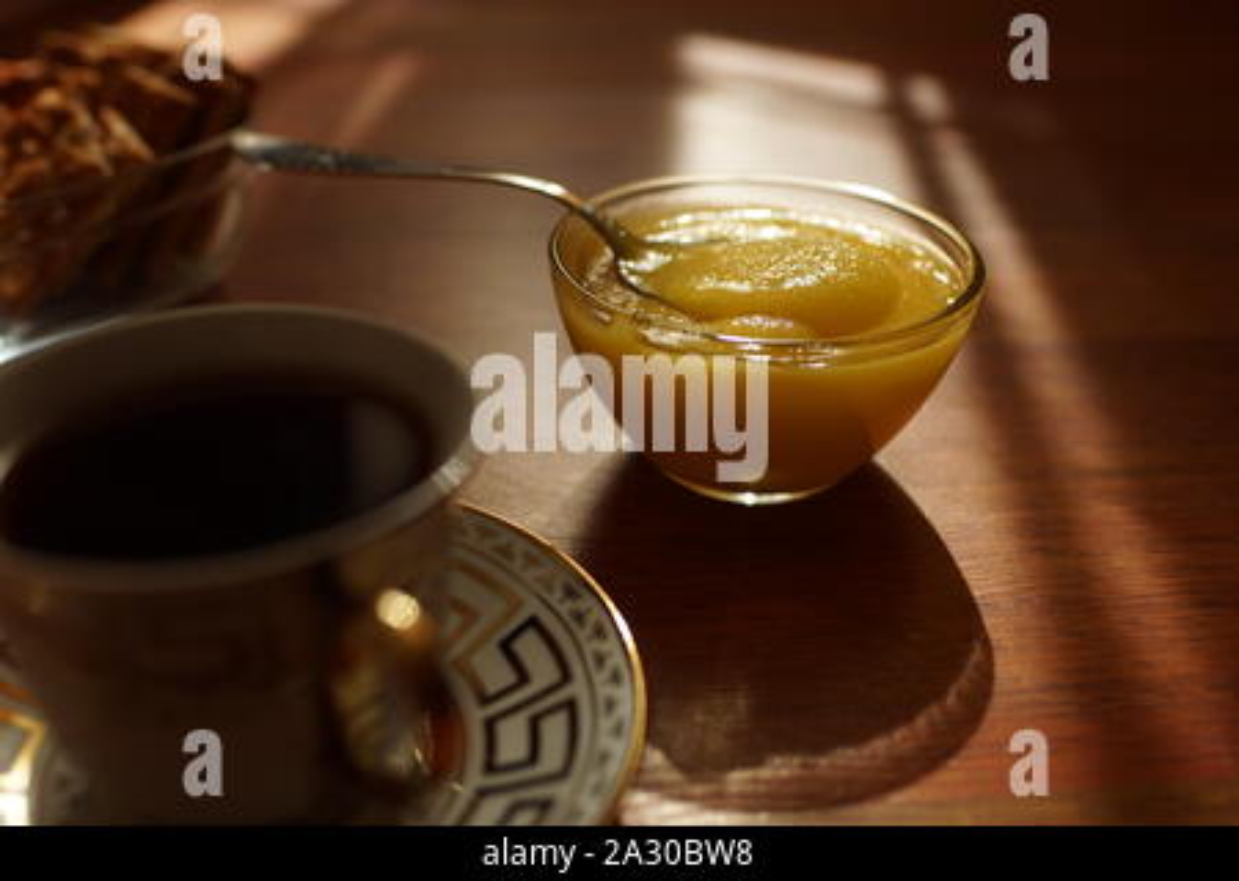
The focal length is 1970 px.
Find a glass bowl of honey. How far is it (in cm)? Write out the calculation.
Position in the image: (766, 326)
Edge pixels: (568, 331), (970, 320)
Size in the image = √((970 − 568)² + (331 − 320)²) = 402 px
Actual size ≈ 9.2 cm
Depth = focal length × actual size / size in the image = 1970 × 9.2 / 402 = 45.1 cm
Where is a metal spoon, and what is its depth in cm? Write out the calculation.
Position in the image: (403, 169)
Edge pixels: (232, 136), (684, 246)
Size in the image = √((684 − 232)² + (246 − 136)²) = 465 px
Actual size ≈ 12.3 cm
Depth = focal length × actual size / size in the image = 1970 × 12.3 / 465 = 52.1 cm
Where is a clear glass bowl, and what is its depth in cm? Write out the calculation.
Position in the image: (799, 370)
Edge pixels: (552, 276), (937, 375)
Size in the image = √((937 − 552)² + (375 − 276)²) = 398 px
Actual size ≈ 8.9 cm
Depth = focal length × actual size / size in the image = 1970 × 8.9 / 398 = 44.1 cm
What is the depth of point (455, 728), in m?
0.373
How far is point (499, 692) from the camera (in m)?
0.377
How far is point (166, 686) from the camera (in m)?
0.336
